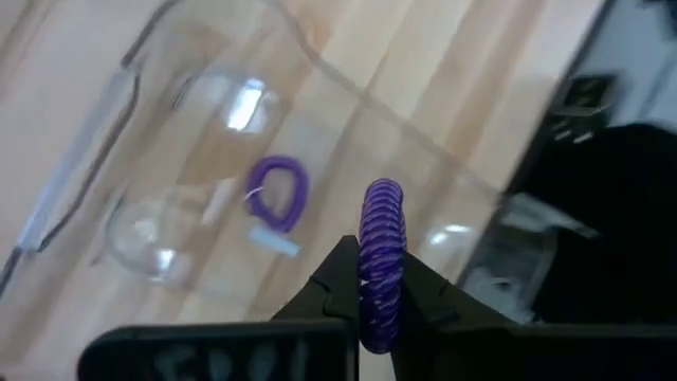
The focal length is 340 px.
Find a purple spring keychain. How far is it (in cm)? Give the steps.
Position in the image: (280, 223)
Edges: (268, 224), (285, 156)
Size in pixels = sqrt((285 - 268)^2 + (224 - 156)^2) = 70 px
Real size ≈ 5.2 cm
Depth = focal length * real size / size in pixels = 340 * 5.2 / 70 = 25.3 cm
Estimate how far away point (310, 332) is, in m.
0.035
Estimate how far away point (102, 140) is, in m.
0.199
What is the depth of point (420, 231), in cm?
32.0
